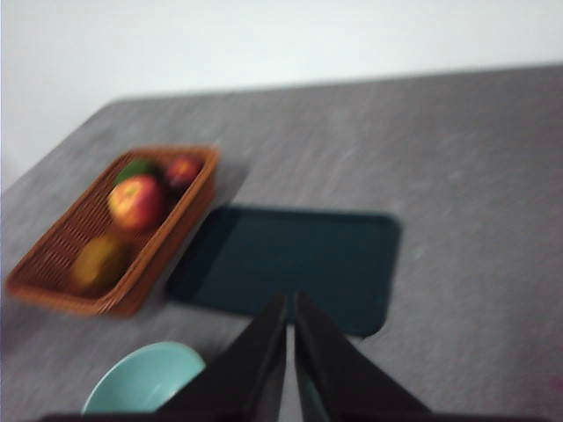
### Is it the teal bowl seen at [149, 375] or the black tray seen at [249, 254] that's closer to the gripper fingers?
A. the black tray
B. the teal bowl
B

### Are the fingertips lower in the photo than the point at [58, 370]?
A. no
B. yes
A

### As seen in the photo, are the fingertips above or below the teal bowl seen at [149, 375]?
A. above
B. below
A

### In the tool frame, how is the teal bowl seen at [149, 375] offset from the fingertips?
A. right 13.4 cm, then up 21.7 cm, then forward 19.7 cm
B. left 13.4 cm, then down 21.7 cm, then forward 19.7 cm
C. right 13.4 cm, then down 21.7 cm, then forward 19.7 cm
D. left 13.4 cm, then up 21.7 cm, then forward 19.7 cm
B

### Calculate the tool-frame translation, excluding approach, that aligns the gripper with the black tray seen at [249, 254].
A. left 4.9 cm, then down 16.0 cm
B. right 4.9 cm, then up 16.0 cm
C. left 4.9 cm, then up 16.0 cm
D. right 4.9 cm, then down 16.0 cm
A

